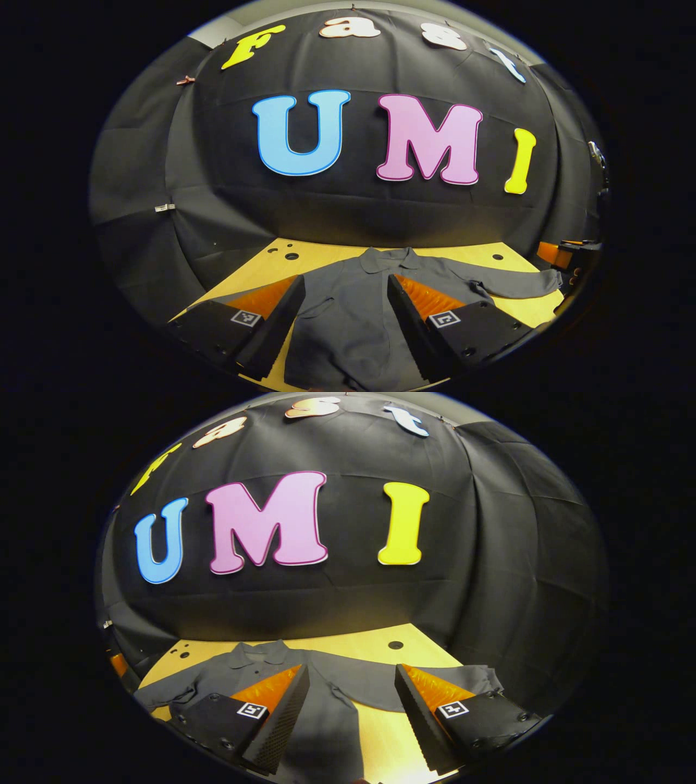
Question: How far is the shirt seen at (326, 718) located from point (406, 621) in centimeters?
Answer: 53.2 cm

Question: distance from camera to the bare table seen at (371, 636) in centimeters?
Answer: 63.4 cm

Question: Given point (394, 622) and the shirt seen at (326, 718), return the one closer to the camera.
Answer: the shirt seen at (326, 718)

Question: For this image, determine the depth of point (244, 599). Answer in centimeters.
Answer: 48.4 cm

Question: From this vantage point, how far off is point (484, 547) in centimeters?
Answer: 57.4 cm

Question: Please report the distance between the lens and point (418, 556). Answer in centimeters.
Answer: 56.8 cm

Question: What distance separates point (406, 621) from the camera in centimeters?
Answer: 68.9 cm

Question: Nearer to camera: point (432, 714), or point (419, 569)?
Answer: point (432, 714)

